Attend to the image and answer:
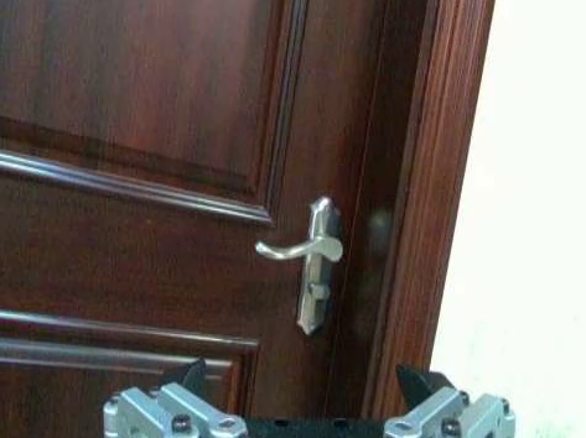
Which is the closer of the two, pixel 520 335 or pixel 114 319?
pixel 114 319

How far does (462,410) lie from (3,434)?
521mm

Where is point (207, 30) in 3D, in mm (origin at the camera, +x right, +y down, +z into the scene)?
(-101, -167, 477)

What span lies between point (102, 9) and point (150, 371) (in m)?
0.32

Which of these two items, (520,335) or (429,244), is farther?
(520,335)

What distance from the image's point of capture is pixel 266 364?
0.54 metres

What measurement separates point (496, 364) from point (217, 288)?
383 mm

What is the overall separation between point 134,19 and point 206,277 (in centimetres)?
24.0

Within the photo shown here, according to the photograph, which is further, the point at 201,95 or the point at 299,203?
the point at 299,203

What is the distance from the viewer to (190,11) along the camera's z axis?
0.47 metres

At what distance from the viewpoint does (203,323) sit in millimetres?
507

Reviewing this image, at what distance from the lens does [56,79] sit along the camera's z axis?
432mm

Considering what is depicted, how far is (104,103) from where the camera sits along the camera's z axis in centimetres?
44.9

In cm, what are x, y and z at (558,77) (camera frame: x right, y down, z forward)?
(34.1, -13.7, 53.0)

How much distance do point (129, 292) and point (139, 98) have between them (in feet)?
0.57

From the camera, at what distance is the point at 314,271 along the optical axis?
20.81 inches

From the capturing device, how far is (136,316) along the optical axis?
481 mm

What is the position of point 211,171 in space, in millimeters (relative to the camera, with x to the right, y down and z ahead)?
(-101, -44, 494)

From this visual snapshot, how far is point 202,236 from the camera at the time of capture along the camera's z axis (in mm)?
497

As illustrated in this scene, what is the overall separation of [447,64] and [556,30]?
0.18m

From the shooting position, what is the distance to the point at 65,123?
43.9 cm
